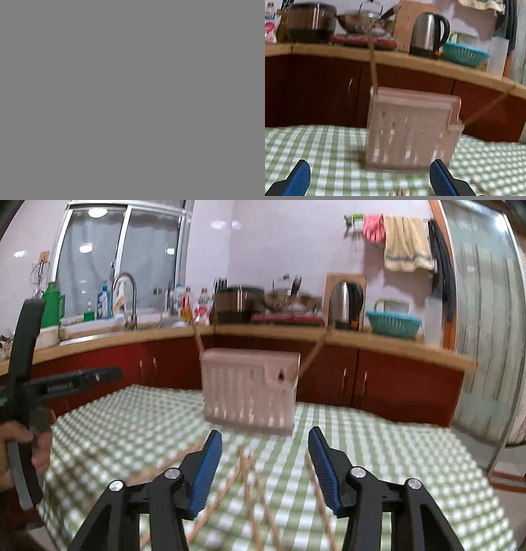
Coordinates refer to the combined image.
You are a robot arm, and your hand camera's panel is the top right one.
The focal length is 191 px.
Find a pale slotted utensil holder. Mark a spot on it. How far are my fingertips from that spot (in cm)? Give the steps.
Where the fingertips would meet: at (370, 163), depth ≈ 13.1 cm
Pale slotted utensil holder: at (407, 130), depth ≈ 31.8 cm
Forward = object depth − fingertip depth = 31.8 − 13.1 = 18.7 cm
Right of the fingertips ≈ 6.3 cm
Down from the fingertips ≈ -0.6 cm
Distance = √(forward² + right² + down²) = √(18.7² + 6.3² + (-0.6)²) = 19.7 cm
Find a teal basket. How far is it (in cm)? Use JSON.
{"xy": [465, 55], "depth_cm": 86.0}
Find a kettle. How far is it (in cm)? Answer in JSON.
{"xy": [430, 35], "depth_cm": 81.3}
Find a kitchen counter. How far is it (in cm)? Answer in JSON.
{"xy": [339, 50], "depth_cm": 73.8}
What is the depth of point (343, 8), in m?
1.222
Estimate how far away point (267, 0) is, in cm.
110.9
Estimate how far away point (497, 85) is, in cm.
59.4
